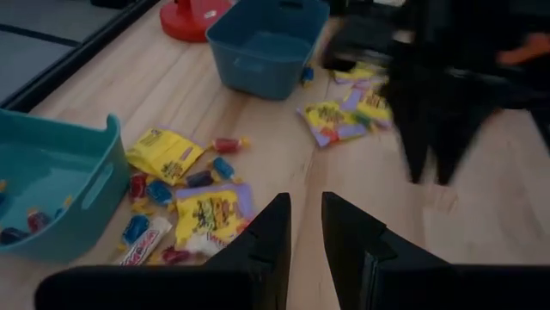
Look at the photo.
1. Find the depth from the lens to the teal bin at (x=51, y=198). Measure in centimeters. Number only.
29.6
